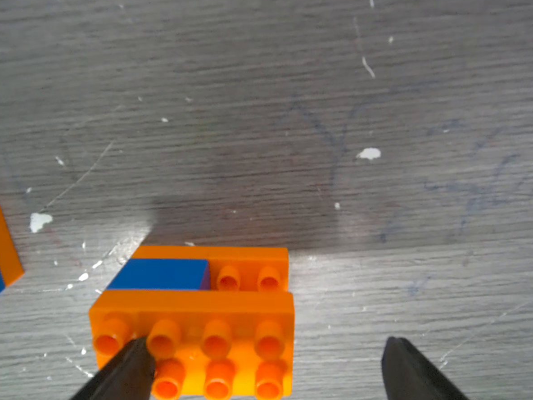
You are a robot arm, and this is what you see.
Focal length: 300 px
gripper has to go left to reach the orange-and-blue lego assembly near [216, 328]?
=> yes
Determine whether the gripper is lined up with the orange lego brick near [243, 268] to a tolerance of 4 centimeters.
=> yes
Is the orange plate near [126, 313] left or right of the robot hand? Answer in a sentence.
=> Aligning the TCP with the orange plate near [126, 313] requires a shift to the left.
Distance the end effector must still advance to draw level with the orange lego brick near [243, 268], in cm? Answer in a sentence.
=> The fingertips would draw level with the orange lego brick near [243, 268] after a forward move of 2.2 centimeters.
